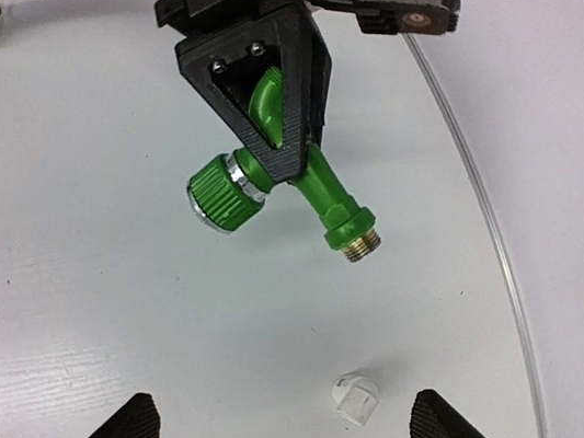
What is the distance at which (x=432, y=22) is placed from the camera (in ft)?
0.548

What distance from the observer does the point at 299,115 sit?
17.0 cm

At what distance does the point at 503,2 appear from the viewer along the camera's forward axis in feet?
1.560

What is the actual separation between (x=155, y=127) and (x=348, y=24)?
390mm

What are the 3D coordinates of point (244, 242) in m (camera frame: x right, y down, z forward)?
(-0.052, 0.026, 0.411)

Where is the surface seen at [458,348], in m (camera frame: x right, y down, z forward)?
(0.224, 0.173, 0.453)

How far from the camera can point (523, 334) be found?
51.8cm

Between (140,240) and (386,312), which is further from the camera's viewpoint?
(386,312)

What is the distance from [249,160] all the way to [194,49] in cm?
6.3

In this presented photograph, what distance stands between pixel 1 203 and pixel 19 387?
7.84 inches

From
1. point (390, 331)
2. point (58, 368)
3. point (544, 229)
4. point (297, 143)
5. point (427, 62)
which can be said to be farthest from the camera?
point (427, 62)

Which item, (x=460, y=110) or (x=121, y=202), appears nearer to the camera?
(x=121, y=202)

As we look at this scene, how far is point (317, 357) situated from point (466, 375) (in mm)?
223

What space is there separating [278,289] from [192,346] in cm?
11.1

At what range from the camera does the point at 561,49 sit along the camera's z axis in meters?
0.410

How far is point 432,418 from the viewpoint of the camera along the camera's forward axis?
3.06 inches

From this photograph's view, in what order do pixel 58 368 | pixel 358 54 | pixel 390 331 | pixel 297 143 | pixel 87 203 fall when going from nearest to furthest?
1. pixel 297 143
2. pixel 58 368
3. pixel 87 203
4. pixel 390 331
5. pixel 358 54

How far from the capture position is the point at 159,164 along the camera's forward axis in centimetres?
40.9

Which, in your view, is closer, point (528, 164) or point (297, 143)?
point (297, 143)

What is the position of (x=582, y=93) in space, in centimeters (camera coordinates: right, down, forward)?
(40.2, -17.4, 39.7)

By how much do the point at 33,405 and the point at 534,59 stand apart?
773mm

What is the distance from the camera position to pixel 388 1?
0.514ft

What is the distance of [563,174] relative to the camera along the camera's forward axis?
1.476ft
